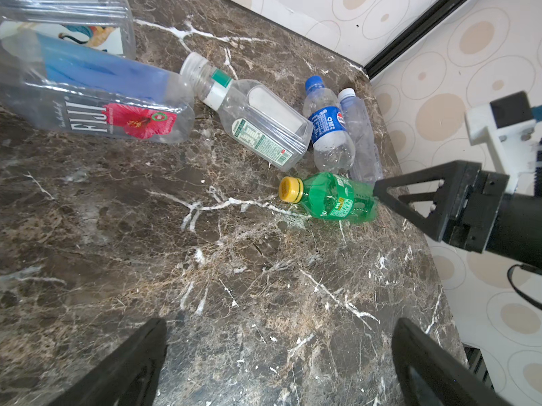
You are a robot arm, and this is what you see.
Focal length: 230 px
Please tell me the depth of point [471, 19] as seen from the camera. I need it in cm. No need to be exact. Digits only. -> 48
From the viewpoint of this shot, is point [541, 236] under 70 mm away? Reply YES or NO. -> NO
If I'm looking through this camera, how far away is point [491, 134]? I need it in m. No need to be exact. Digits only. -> 0.21
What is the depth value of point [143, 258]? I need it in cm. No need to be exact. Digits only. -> 21
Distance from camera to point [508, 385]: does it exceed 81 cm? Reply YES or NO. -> NO
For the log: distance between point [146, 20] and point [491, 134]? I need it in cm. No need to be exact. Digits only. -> 39
